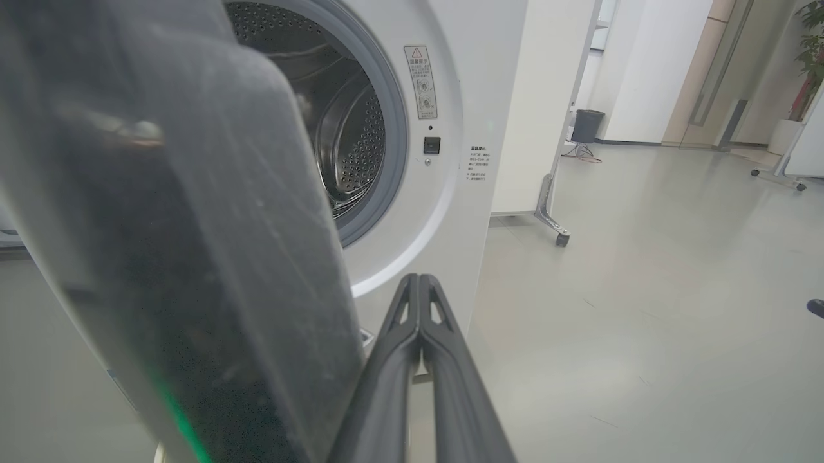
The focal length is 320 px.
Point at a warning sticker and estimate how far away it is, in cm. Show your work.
Pixel: (420, 80)
Edges: (415, 46), (430, 119)
Size in pixels = √((430 − 415)² + (119 − 46)²) = 75 px
Physical size ≈ 8.5 cm
Distance from the camera = focal length × physical size / size in pixels = 320 × 8.5 / 75 = 36.3 cm
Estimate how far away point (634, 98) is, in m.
2.80
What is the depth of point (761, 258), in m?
1.25
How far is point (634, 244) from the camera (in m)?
1.27
